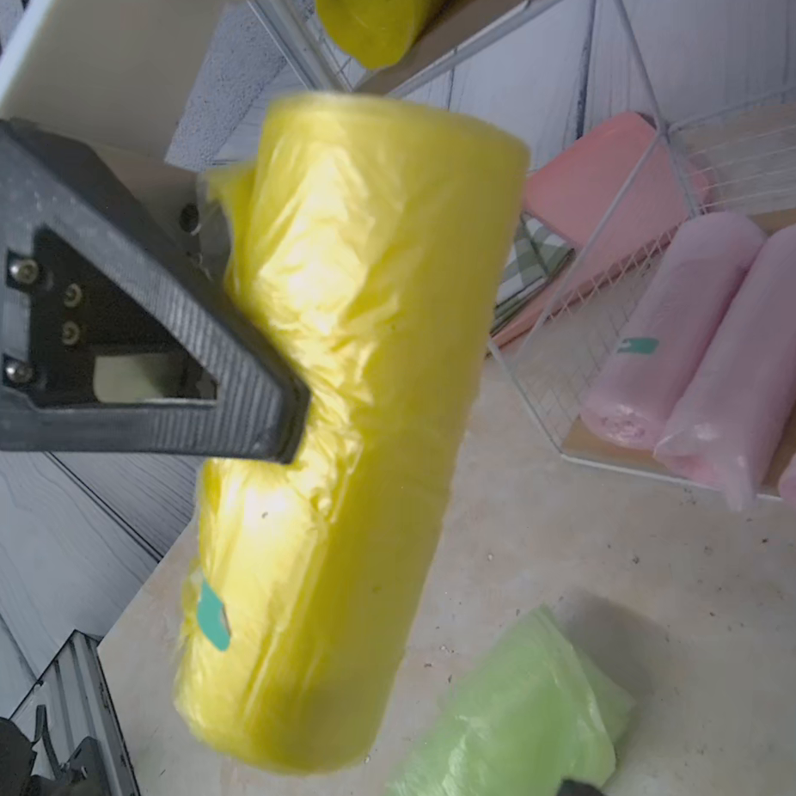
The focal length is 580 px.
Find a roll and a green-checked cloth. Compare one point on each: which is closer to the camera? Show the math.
Roll: pixel (371, 240), depth ≈ 9.6 cm
Green-checked cloth: pixel (538, 258), depth ≈ 50.0 cm
Depths: 9.6 < 50.0
Closer to the camera: roll
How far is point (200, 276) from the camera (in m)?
0.111
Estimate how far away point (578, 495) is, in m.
0.354
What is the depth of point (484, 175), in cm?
9.5
